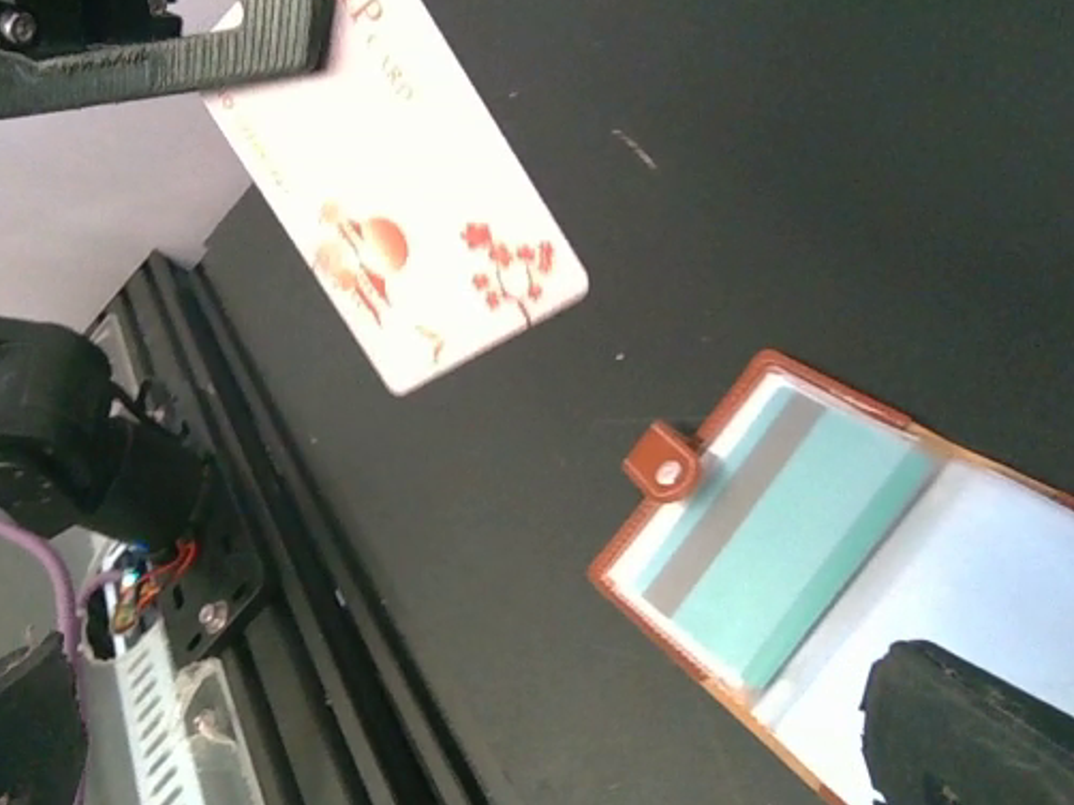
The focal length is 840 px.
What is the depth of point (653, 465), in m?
0.29
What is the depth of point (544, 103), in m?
0.46
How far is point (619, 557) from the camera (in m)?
0.29
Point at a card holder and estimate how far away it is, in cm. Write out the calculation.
Pixel: (811, 532)
Opposite edges: (798, 771), (957, 449)
Size in the image = √((957 - 798)² + (771 - 449)²) = 359 px
True size ≈ 10.4 cm
Distance = focal length · true size / size in the image = 840 · 10.4 / 359 = 24.3 cm
